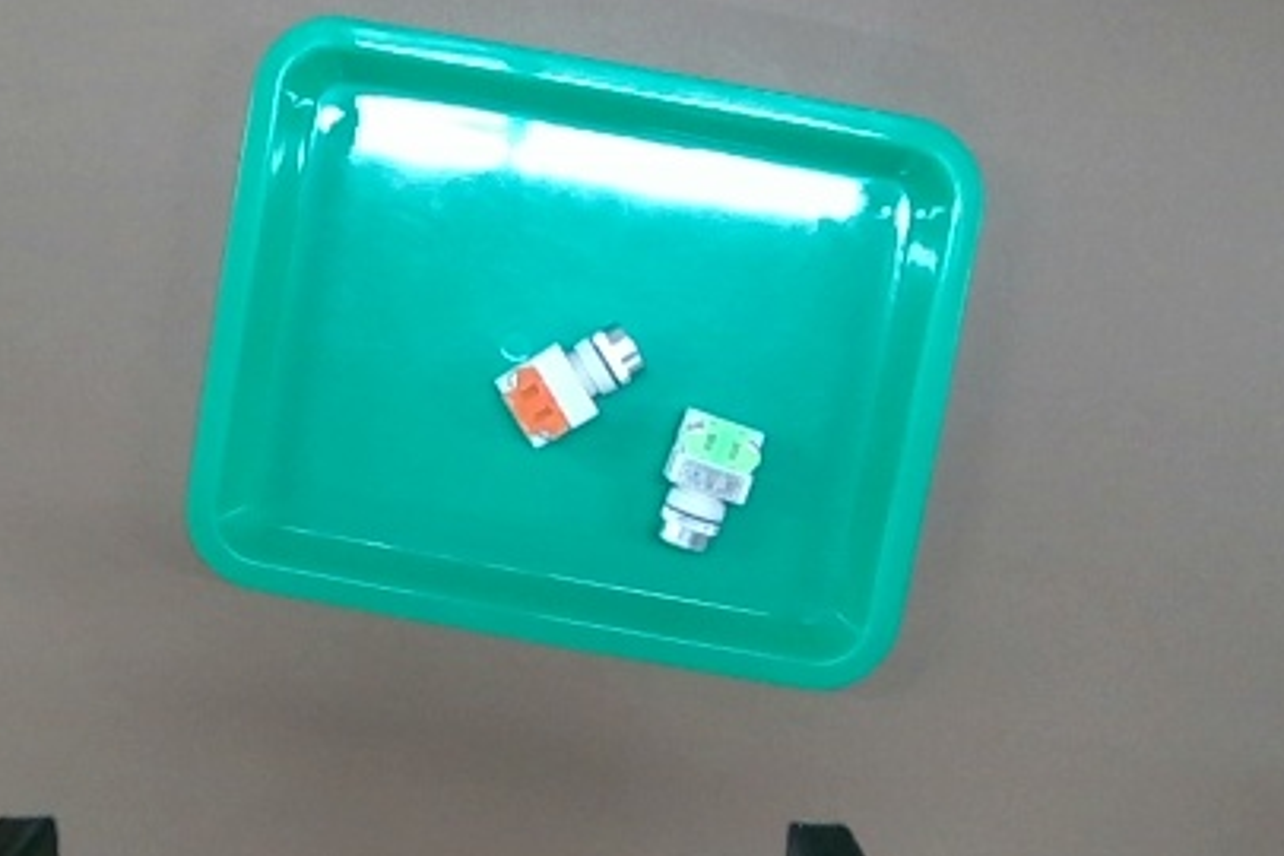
Tell me the width of the green tray in the real world. Report lengths in millimeters. -> 329 millimetres.
